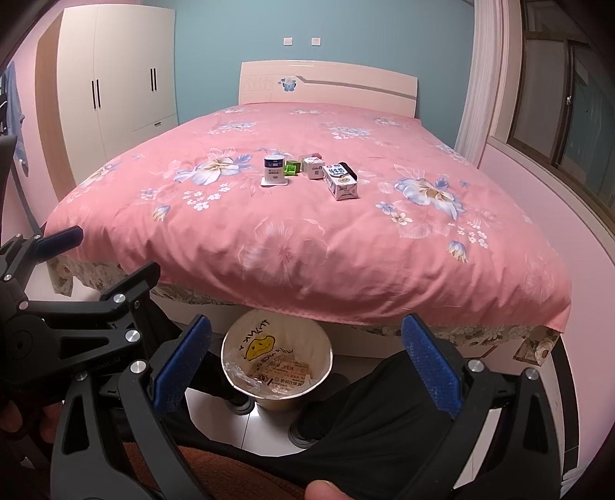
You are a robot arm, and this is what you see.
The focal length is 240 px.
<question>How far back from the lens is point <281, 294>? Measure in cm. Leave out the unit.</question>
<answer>42.4</answer>
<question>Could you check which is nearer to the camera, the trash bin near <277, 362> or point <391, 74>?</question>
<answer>trash bin near <277, 362></answer>
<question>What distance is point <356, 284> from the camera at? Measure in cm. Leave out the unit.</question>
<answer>39.4</answer>
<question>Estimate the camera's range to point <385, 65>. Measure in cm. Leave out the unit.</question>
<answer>166.0</answer>
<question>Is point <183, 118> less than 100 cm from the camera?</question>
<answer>No.</answer>
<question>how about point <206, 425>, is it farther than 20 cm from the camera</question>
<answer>Yes.</answer>
